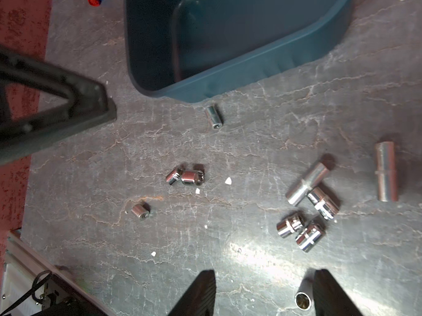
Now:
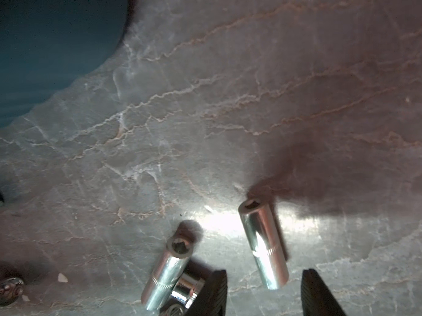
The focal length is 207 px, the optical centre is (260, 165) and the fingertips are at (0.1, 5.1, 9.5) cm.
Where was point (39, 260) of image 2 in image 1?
[220, 166]
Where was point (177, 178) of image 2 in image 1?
[332, 125]
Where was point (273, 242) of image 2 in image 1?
[393, 167]
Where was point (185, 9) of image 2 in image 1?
[368, 39]
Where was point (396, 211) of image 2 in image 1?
out of view
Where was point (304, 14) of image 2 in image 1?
out of view
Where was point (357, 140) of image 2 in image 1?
out of view
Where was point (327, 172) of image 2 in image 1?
out of view
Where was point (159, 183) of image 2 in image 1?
[320, 127]
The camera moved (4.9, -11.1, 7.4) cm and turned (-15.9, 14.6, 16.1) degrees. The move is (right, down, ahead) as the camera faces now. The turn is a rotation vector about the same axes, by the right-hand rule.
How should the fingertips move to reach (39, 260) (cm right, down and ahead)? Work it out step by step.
Same point in image 1: (220, 166)
Lens distortion: small
Without the rotation = (220, 166) rotated by (15.9, -14.6, -16.1) degrees = (153, 126)
Disparity in y = 126 − 260 = -134 px
Pixels from centre = 126 − 165 = -39 px
Depth = (focal length × move down − pixels from centre × move ahead) ÷ disparity = (207 × (-11.1) − (-39) × 7.4) ÷ (-134) = (-2297.7 − (-288.6)) ÷ (-134) = -2009.1 ÷ (-134) = 15.0 cm
Right of the camera ≈ -16.1 cm
Down from the camera ≈ 6.5 cm
From the fingertips = (right, down, depth) − fingertips = (-16.1, 6.5, 15.0) − (0.1, 5.1, 9.5) = (-16.2, 1.4, 5.5) cm
Between the fingers? no
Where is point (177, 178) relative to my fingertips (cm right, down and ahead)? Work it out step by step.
Same point in image 1: (332, 125)
Lens distortion: small
Without the rotation = (332, 125) rotated by (15.9, -14.6, -16.1) degrees = (259, 52)
Disparity in y = 52 − 178 = -126 px
Pixels from centre = 52 − 165 = -113 px
Depth = (focal length × move down − pixels from centre × move ahead) ÷ disparity = (207 × (-11.1) − (-113) × 7.4) ÷ (-126) = (-2297.7 − (-836.2)) ÷ (-126) = -1461.5 ÷ (-126) = 11.6 cm
Right of the camera = (x − centre x) × depth ÷ focal length = (177 − 260) × 11.6 ÷ 207 = -4.7 cm
Down from the camera = (y − centre y) × depth ÷ focal length = (178 − 165) × 11.6 ÷ 207 = 0.7 cm
From the fingertips = (right, down, depth) − fingertips = (-4.7, 0.7, 11.6) − (0.1, 5.1, 9.5) = (-4.8, -4.4, 2.1) cm
Between the fingers? no
